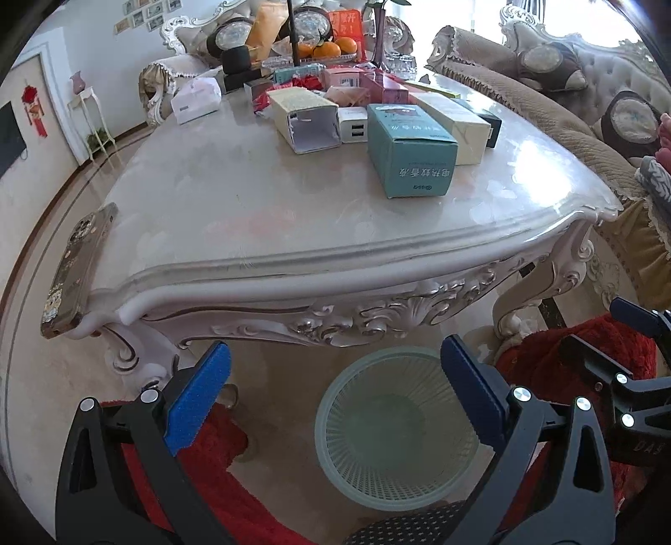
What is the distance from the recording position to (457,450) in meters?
0.30

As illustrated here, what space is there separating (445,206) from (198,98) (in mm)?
472

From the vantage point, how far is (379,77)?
0.785 ft

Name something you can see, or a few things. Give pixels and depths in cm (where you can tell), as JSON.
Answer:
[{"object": "open cream box", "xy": [308, 122], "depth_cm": 20.2}, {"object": "pale green mesh wastebasket", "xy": [399, 424]}, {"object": "tissue box", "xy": [197, 99], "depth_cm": 35.1}, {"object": "phone", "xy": [80, 268]}, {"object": "pale yellow box", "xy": [455, 122], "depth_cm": 17.1}, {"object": "marble coffee table", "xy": [252, 218], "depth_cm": 17.5}]

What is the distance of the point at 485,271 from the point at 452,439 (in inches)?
11.45

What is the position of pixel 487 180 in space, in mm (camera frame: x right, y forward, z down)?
(139, 196, -84)

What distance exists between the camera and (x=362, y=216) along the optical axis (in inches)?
6.68

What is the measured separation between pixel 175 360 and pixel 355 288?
277 millimetres

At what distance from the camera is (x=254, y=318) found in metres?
0.25

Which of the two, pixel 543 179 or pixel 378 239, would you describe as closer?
pixel 378 239

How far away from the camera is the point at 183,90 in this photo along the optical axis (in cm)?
33.4

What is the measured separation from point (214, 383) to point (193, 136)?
14.67 inches

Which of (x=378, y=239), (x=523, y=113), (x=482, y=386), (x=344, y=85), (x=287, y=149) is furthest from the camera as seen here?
(x=523, y=113)

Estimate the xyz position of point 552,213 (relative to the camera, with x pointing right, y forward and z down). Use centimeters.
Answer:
(20.5, 17.4, -5.6)

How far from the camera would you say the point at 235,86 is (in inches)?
19.44

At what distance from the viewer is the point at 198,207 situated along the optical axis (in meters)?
0.19

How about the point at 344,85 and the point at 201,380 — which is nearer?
the point at 201,380

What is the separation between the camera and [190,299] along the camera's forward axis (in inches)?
6.15
